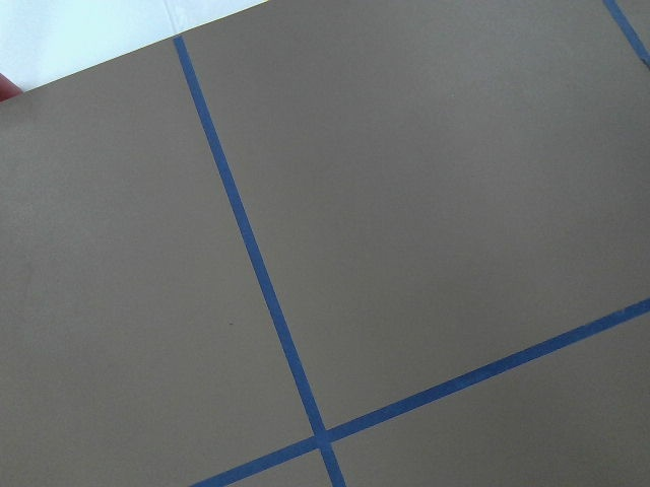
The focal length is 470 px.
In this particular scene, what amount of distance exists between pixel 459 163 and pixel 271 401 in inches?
10.29

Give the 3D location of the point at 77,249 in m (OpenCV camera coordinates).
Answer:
(-0.221, 0.002, 0.421)

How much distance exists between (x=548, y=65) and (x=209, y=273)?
365 millimetres

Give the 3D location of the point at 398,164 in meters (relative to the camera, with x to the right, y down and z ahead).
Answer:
(0.066, -0.073, 0.425)

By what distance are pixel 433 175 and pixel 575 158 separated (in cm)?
12.6

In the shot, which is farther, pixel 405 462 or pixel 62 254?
pixel 62 254

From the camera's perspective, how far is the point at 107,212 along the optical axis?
42.7cm

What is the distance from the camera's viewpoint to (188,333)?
1.315 ft

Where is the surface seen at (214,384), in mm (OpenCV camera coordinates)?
(-91, 114, 391)

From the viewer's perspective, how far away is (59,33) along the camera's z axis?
49.8cm

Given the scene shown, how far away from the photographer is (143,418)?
0.387 m

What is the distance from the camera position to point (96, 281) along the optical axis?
0.414 meters

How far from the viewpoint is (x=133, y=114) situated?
1.466ft

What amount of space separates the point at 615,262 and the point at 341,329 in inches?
9.36

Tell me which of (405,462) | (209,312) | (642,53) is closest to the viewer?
(405,462)

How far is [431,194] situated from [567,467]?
243 mm

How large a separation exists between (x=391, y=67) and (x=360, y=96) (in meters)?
0.042

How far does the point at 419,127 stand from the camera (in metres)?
0.432

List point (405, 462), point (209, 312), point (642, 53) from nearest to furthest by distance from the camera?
point (405, 462), point (209, 312), point (642, 53)

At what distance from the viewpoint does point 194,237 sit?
419 millimetres

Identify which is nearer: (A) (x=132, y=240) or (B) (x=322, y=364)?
(B) (x=322, y=364)

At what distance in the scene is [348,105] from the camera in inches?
17.30

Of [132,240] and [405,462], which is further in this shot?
[132,240]
